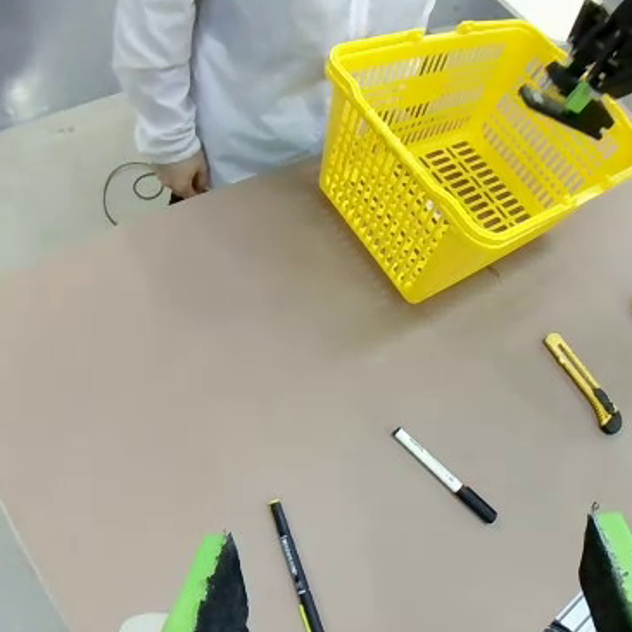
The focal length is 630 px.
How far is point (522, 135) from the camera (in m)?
0.798
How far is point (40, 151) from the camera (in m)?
1.617
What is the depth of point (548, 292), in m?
0.780
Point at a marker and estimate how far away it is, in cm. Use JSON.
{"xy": [465, 494], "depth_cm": 61.1}
